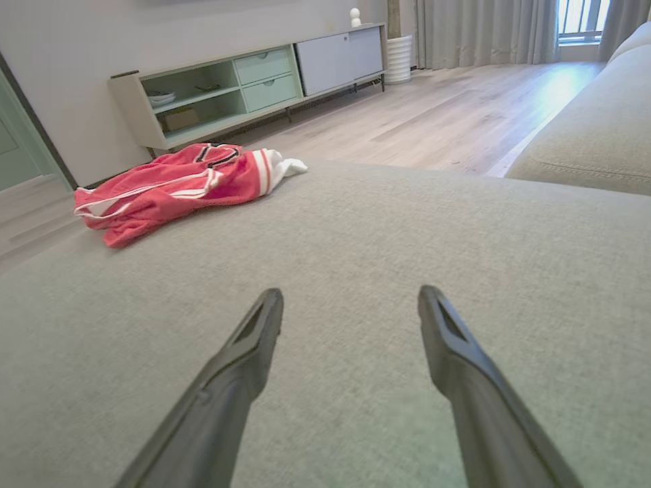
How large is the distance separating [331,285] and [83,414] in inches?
6.66

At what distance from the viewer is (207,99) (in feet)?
7.293

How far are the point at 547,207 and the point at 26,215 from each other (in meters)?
2.459

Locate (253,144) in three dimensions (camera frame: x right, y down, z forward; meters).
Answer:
(-0.458, -0.629, 2.215)

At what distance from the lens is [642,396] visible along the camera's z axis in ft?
0.399

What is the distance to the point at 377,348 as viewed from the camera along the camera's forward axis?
0.572 feet

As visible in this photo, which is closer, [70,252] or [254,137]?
[70,252]

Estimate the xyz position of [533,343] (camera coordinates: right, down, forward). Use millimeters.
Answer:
(102, 49, 154)

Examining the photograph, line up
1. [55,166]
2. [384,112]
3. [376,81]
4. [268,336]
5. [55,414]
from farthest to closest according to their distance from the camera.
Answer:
1. [376,81]
2. [384,112]
3. [55,166]
4. [55,414]
5. [268,336]

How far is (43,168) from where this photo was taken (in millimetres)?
2542

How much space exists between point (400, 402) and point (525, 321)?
0.080m

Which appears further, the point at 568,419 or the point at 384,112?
the point at 384,112

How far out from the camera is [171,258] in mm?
316

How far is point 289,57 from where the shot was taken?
2.244 meters

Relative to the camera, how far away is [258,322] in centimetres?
9.0

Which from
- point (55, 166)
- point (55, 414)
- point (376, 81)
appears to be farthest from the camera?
point (376, 81)

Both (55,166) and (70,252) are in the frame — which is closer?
(70,252)

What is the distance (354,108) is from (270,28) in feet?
2.632

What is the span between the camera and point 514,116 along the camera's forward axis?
5.900 feet

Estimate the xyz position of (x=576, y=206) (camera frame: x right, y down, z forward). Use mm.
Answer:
(205, -31, 262)

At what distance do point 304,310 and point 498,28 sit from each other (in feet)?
12.739

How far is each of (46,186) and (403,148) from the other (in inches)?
92.74

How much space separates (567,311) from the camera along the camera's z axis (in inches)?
6.51
